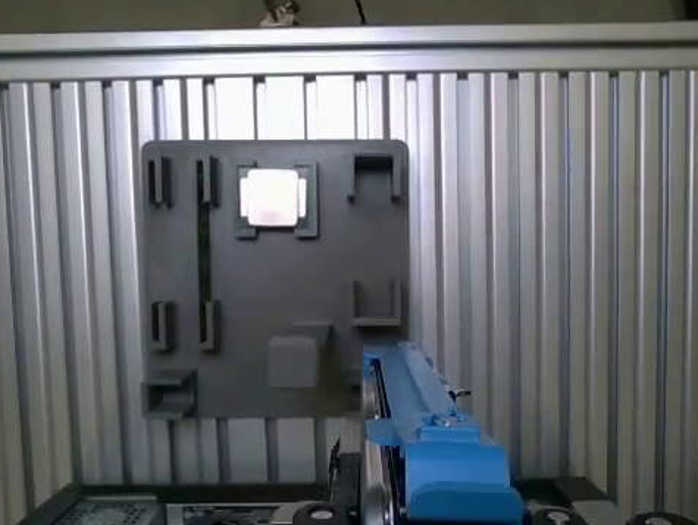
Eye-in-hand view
Input: the depth at the point at column 124, row 347? (Unit: mm) Just the number.
Output: 460
Input: How far is the point at column 75, row 0 from where the picture was taken? (Unit: mm) Just the number.
Output: 1277
Input: How far away does the point at column 378, row 431 sit from the point where this was shot? (Unit: mm) Just the number.
Output: 126
Input: Compute the depth of the point at column 614, row 30 in camera coordinates. (Unit: mm) Just the number.
Output: 454
Input: The point at column 204, row 69 is how far from the camera? (Unit: mm) Just the number.
Output: 458
Input: Has the point at column 204, row 278 got more than 280 millimetres of space between it and the camera?
Output: yes
